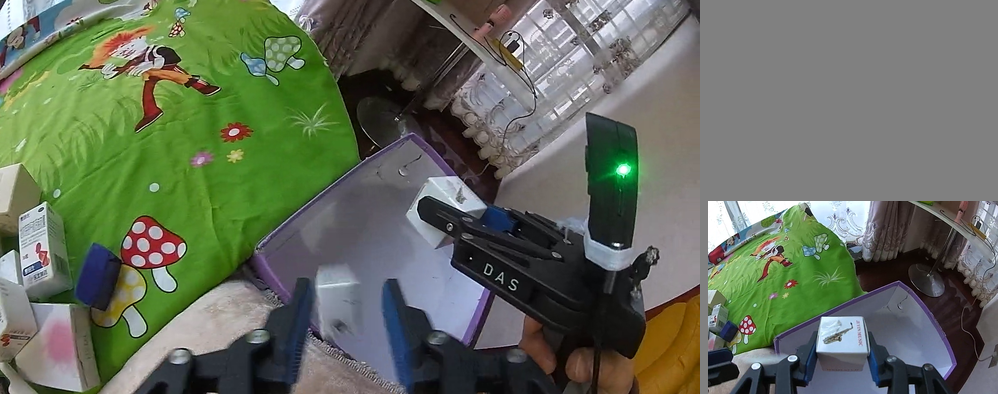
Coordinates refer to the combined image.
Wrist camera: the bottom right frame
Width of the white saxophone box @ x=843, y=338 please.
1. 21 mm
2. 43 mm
2.
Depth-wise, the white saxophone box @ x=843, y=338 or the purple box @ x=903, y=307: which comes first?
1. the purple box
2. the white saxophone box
2.
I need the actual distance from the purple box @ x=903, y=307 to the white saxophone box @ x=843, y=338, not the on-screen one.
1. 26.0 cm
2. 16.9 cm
1.
